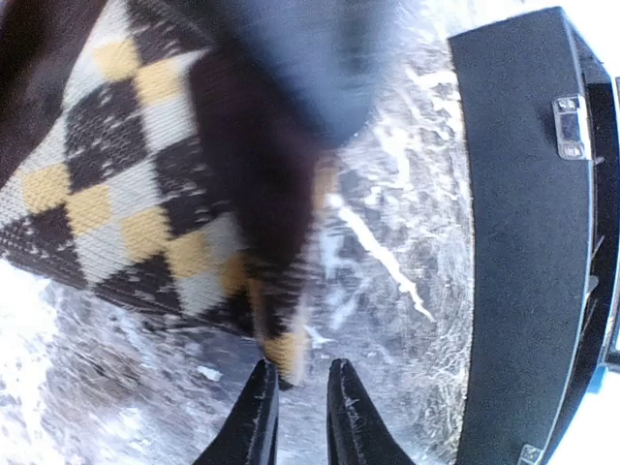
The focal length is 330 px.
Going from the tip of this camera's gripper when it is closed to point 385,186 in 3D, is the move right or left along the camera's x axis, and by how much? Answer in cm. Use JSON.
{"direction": "right", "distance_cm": 3.8}

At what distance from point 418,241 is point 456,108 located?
3.37 inches

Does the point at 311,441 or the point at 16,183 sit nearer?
the point at 16,183

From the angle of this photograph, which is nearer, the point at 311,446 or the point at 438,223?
the point at 311,446

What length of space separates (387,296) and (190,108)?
11.8cm

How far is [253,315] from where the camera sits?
110 millimetres

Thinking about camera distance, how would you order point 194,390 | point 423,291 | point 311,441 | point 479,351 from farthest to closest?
point 479,351
point 423,291
point 311,441
point 194,390

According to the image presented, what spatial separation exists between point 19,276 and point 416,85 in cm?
18.7

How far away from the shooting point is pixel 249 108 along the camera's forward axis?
0.09 meters

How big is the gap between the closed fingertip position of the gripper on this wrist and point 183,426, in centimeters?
5.1

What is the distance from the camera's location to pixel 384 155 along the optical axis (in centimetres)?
14.4

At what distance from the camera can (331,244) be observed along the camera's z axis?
0.13 m

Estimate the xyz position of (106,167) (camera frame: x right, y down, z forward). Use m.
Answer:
(-0.054, -0.018, 0.080)

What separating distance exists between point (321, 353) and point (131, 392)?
0.08 m

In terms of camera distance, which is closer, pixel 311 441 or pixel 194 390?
pixel 194 390

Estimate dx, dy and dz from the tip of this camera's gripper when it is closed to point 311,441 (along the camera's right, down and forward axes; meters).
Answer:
(0.005, 0.049, 0.044)

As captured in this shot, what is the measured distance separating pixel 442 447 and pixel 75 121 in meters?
0.30

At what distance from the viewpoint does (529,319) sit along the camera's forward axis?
0.528 feet

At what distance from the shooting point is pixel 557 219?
5.41 inches

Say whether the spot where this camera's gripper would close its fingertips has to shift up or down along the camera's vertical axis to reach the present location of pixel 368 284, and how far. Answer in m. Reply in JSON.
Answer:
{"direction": "up", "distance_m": 0.028}

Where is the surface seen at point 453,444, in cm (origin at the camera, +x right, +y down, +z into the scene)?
(12.8, 17.9, 21.7)

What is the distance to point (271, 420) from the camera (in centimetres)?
7.6

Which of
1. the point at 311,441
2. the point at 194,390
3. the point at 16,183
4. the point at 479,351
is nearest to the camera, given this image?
the point at 16,183

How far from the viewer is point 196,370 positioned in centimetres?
10.7

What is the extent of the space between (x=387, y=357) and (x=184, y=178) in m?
0.13

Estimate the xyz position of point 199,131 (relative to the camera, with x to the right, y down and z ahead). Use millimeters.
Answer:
(-30, -29, 92)

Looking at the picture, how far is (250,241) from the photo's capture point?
0.337 feet
